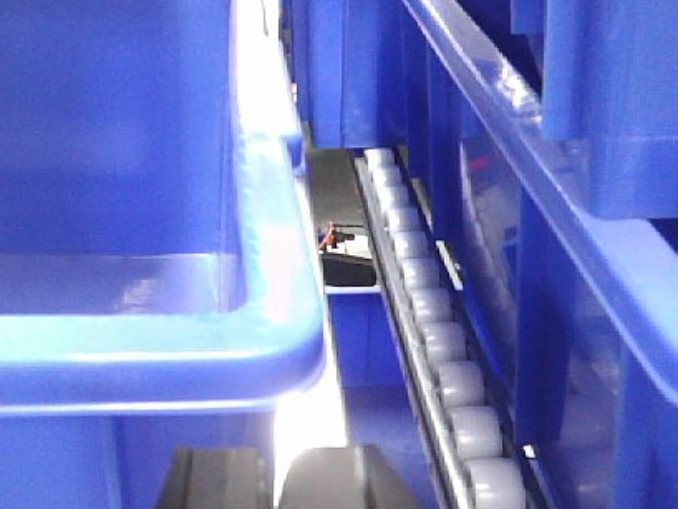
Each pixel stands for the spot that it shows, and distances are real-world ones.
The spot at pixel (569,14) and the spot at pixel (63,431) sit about 17.4 centimeters from each other.
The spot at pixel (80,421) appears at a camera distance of 17.5 centimeters.
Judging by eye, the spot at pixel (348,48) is 64.1 centimeters from the camera.
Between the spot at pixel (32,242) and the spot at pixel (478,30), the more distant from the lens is the spot at pixel (32,242).
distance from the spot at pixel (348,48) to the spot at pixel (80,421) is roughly 51.0 centimeters
